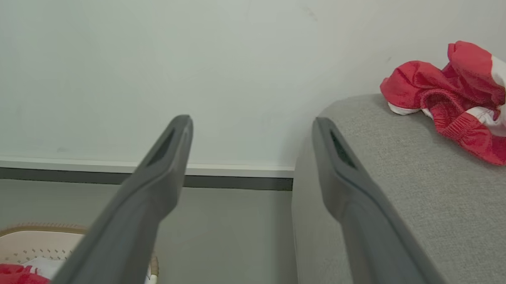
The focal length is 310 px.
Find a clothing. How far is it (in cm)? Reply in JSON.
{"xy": [476, 106], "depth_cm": 32.7}
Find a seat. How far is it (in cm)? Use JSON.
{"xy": [483, 207], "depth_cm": 25.8}
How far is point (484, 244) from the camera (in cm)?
23.0
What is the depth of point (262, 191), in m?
0.757
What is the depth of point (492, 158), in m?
0.292
